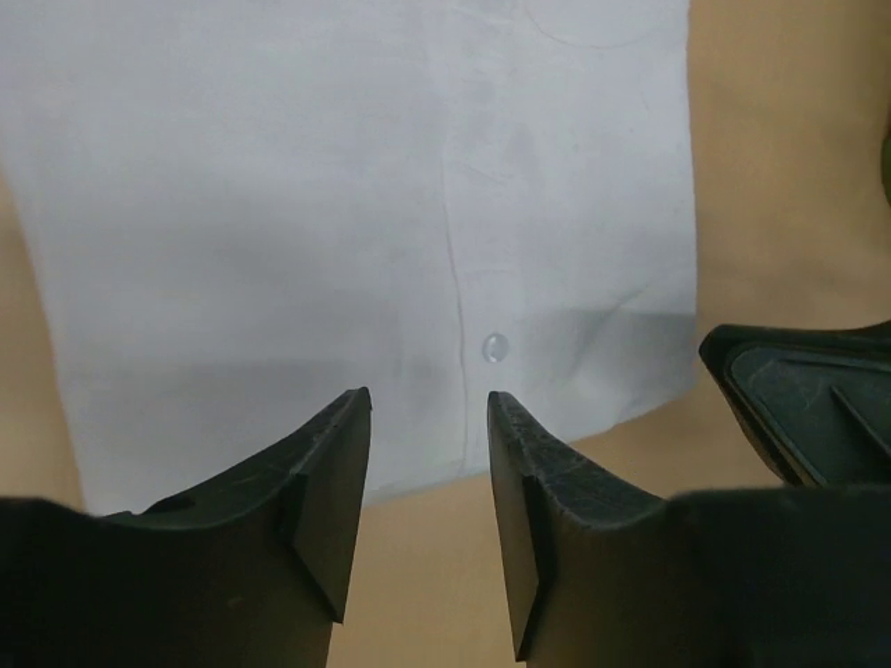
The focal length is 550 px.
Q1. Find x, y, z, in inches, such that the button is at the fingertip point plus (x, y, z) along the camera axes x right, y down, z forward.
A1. [1.0, -0.5, 3.1]

